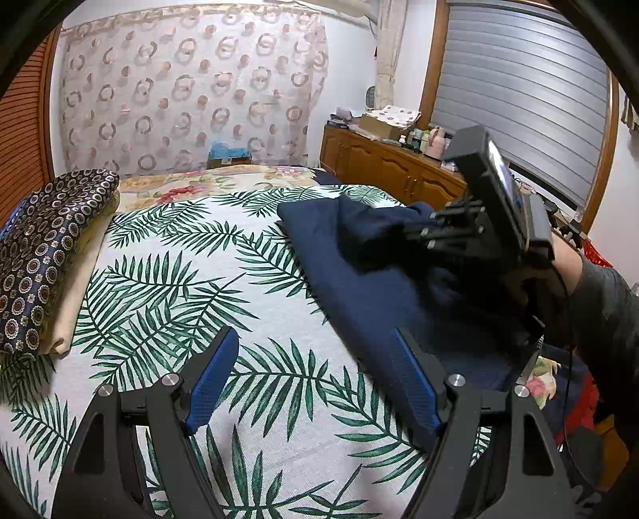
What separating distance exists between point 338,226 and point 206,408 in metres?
0.248

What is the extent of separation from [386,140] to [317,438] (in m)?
1.752

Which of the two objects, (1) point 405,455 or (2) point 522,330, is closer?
(1) point 405,455

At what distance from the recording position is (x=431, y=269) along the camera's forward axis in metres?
0.233

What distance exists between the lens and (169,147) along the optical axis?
4.731ft

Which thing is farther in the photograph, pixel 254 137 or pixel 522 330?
pixel 254 137

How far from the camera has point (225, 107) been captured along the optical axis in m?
1.477

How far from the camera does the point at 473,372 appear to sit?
0.163 meters

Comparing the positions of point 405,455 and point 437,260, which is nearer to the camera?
point 405,455

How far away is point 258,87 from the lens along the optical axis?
147.8 cm

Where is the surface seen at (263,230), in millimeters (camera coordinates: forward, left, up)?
(303, 64, 47)

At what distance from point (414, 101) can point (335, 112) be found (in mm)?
715

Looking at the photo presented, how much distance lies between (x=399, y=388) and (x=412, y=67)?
2223 mm

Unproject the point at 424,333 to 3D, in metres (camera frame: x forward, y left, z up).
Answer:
(0.193, -0.094, -0.056)

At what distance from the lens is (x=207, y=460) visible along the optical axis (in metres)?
0.104

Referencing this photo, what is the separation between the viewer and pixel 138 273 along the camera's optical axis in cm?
20.7

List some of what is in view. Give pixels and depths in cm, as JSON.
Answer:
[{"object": "wooden cabinet", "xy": [391, 172], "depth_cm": 145.1}, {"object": "palm-leaf bedspread", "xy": [180, 280], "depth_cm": 21.3}, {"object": "navy blue garment", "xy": [360, 280], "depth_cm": 23.6}, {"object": "curtain", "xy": [192, 88], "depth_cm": 125.4}]

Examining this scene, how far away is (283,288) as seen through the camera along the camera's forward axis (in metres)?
0.233
